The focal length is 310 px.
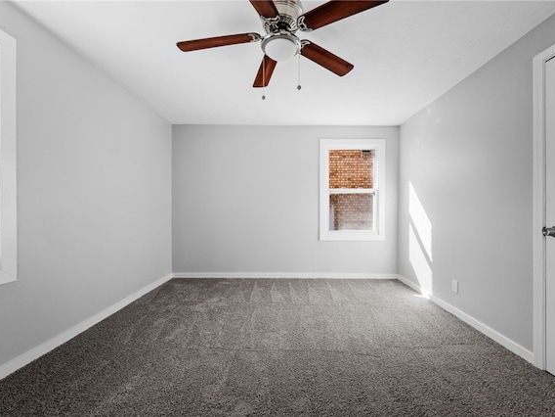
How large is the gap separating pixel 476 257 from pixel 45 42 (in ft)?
13.0

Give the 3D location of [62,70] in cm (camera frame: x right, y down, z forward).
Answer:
(-171, -109, 252)

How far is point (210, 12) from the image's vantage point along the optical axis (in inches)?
81.7

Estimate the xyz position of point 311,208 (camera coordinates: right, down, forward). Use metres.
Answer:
(0.53, 0.01, 4.82)

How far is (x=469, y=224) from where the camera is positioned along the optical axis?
2918mm

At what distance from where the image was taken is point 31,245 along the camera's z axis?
225 cm

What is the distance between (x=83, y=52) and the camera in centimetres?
266

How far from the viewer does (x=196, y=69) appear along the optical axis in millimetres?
2917

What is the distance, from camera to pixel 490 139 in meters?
2.61

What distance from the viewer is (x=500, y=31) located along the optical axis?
2226 mm

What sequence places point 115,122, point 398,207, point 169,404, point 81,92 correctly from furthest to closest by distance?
1. point 398,207
2. point 115,122
3. point 81,92
4. point 169,404

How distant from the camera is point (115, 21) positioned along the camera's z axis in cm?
221

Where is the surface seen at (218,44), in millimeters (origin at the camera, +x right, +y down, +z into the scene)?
(-372, -1034, 1973)

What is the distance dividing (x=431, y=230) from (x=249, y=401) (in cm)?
288

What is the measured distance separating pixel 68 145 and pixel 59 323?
143cm

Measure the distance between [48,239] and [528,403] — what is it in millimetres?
3317

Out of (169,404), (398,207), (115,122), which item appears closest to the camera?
(169,404)

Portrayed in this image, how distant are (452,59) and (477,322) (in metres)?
2.33

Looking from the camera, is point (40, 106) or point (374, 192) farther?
point (374, 192)

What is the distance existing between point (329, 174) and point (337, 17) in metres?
3.27

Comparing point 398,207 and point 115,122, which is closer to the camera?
point 115,122

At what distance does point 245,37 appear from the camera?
1933 millimetres

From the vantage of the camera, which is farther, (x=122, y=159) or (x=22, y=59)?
(x=122, y=159)
